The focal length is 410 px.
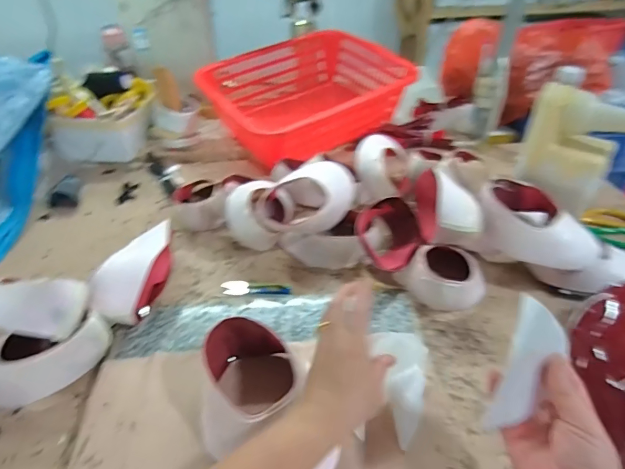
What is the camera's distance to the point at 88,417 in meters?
0.442

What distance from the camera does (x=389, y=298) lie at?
1.920ft

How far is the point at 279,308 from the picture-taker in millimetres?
573

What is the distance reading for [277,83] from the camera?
3.465 ft

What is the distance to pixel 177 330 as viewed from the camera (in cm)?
53.5

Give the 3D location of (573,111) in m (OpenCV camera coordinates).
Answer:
(0.410, -0.194, 0.668)

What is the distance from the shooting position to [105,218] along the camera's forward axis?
0.763 m

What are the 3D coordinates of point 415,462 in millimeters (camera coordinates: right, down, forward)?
(100, 223, 409)

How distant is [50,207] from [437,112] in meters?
0.838

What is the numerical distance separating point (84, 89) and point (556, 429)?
978 mm

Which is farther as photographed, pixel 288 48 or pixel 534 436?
pixel 288 48

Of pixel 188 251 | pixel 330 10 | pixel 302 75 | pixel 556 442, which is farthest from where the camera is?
pixel 330 10

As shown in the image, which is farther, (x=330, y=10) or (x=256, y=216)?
(x=330, y=10)

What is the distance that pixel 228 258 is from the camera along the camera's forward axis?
672 millimetres

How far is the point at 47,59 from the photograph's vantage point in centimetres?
85.3

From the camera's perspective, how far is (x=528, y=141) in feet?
2.357

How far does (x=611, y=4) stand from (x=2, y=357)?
2.549m

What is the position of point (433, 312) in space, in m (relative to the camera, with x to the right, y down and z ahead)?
(0.168, 0.109, 0.585)

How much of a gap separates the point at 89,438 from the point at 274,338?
0.215 metres

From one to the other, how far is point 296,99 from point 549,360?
2.975ft

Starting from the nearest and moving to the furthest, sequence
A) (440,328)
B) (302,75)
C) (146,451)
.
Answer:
(146,451)
(440,328)
(302,75)

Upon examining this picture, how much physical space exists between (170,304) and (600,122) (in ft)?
2.324

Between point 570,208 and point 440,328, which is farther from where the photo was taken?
point 570,208
